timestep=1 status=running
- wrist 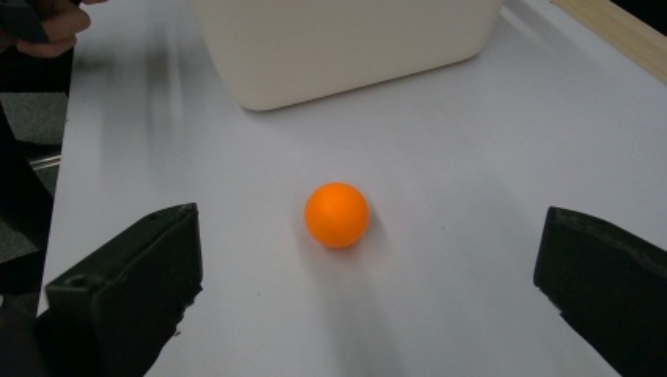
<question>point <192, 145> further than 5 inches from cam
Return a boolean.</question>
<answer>True</answer>
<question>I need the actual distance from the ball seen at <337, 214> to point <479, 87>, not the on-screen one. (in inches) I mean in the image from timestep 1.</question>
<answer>7.7 inches.</answer>
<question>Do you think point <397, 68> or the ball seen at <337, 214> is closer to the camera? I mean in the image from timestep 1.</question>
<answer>The ball seen at <337, 214>.</answer>
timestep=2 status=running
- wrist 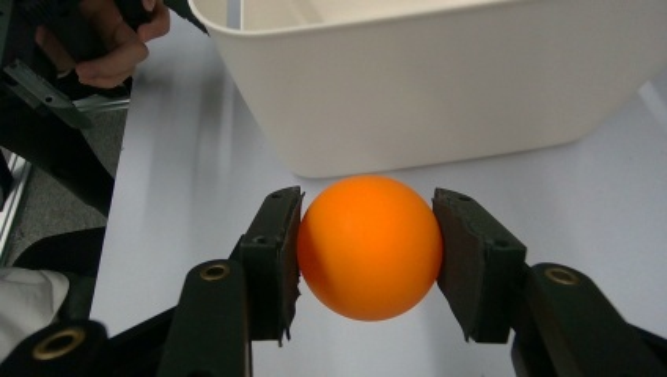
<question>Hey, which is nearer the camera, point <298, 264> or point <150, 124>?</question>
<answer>Point <298, 264>.</answer>
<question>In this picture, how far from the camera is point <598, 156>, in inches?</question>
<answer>10.2 inches.</answer>
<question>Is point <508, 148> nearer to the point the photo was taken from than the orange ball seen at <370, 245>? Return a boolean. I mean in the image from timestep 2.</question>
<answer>False</answer>
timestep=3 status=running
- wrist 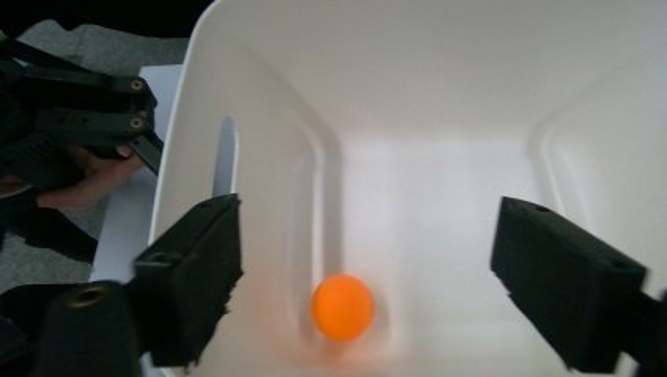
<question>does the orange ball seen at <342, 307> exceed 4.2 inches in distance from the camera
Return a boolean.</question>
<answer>True</answer>
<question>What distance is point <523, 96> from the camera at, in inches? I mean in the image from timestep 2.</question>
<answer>7.4 inches.</answer>
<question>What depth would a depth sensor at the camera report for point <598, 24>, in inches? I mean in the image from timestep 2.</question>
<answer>5.8 inches.</answer>
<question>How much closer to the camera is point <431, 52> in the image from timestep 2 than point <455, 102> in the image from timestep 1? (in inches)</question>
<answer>5.5 inches.</answer>
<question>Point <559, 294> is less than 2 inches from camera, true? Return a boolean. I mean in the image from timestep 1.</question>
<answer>False</answer>
